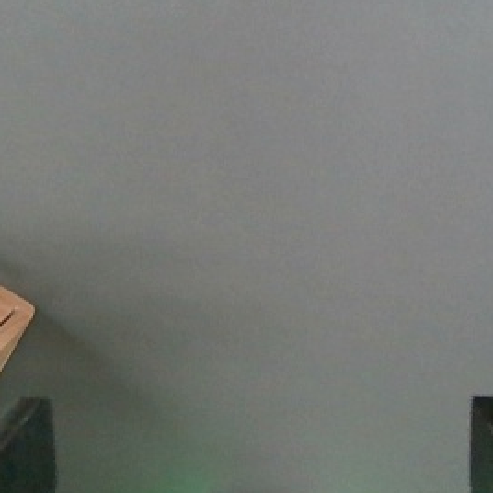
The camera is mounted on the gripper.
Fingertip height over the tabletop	0.470m
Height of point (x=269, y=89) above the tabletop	0.000m
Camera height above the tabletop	0.612m
